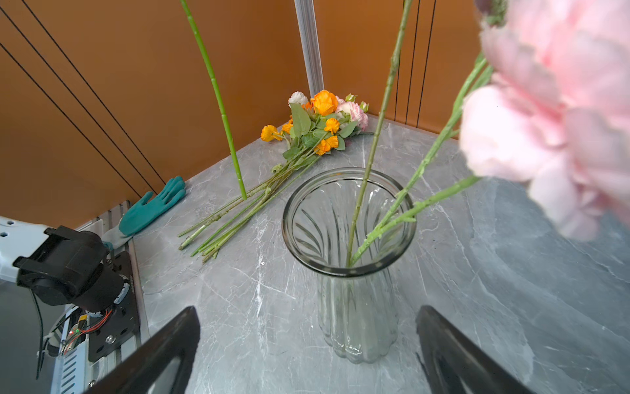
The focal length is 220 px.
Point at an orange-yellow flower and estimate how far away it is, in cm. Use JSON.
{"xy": [325, 101], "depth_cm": 56.8}
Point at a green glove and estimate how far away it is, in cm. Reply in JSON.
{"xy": [145, 211], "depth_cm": 56.3}
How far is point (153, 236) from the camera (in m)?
0.51
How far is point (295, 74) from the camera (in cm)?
80.6
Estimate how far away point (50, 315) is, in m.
0.41
